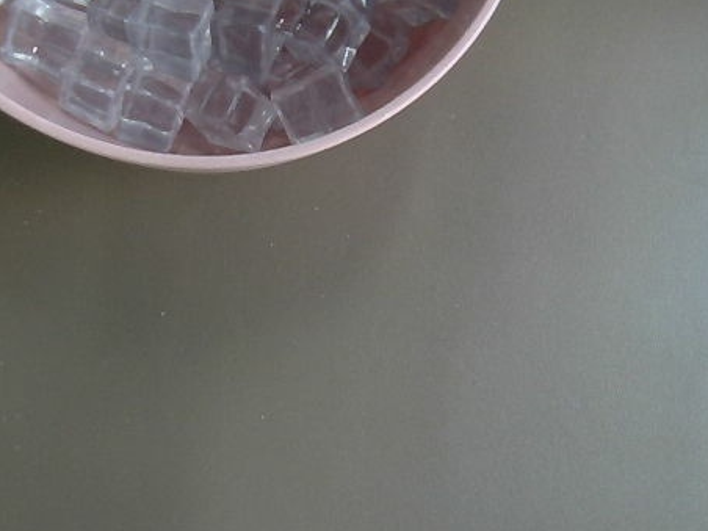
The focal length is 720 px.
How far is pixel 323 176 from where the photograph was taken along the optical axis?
0.989 ft

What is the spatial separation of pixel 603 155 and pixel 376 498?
175mm

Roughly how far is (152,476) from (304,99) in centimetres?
15.7

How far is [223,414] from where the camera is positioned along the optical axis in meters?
0.286

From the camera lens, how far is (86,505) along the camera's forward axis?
274mm

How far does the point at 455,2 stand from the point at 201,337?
15.5cm

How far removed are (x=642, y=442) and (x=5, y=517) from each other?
0.260 meters

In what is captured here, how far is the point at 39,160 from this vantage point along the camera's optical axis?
28.3 cm

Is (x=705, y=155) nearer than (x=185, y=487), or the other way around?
(x=185, y=487)

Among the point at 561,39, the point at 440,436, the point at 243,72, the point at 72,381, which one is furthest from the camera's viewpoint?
the point at 561,39

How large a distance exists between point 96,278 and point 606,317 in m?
0.213

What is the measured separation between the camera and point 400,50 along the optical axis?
0.265 m

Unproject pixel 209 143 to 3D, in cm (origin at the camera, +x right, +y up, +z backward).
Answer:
(-5.2, 4.4, -25.8)

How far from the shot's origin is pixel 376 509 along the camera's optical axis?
29.2 centimetres

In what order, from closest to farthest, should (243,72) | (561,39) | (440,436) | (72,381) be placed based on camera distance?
(243,72), (72,381), (440,436), (561,39)

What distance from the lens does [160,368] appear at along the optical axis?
11.15 inches

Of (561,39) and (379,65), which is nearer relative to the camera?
(379,65)

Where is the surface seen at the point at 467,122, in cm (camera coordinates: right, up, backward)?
(4.8, 6.1, -31.4)

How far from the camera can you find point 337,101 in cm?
23.9

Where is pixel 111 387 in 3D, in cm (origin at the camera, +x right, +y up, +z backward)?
(-9.6, -4.8, -27.9)

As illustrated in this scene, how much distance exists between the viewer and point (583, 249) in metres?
0.317

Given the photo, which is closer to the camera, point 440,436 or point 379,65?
point 379,65

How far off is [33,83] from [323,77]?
0.099 metres
